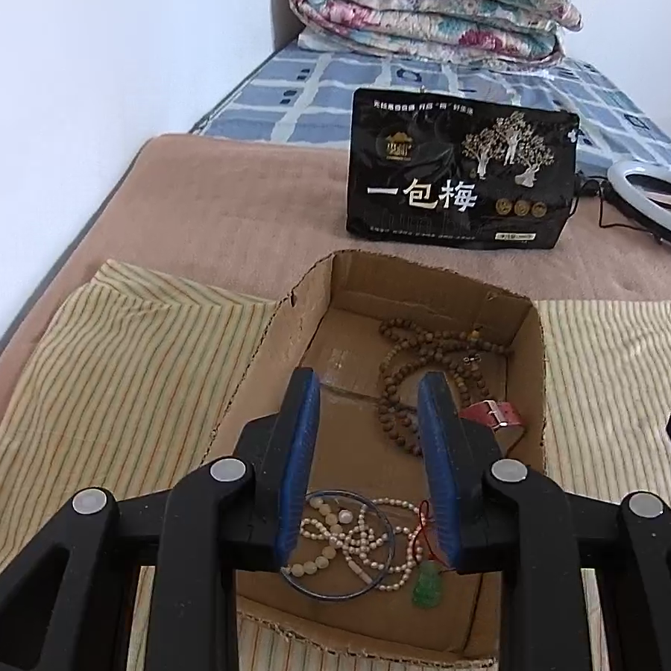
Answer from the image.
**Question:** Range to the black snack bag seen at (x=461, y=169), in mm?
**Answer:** 447 mm

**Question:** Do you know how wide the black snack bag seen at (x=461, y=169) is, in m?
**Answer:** 0.150 m

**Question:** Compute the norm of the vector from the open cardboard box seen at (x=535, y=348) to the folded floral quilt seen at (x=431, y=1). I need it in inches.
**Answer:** 39.1 in

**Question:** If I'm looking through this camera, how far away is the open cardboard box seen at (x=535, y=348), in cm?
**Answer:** 30.3 cm

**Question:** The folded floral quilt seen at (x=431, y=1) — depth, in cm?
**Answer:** 99.5 cm

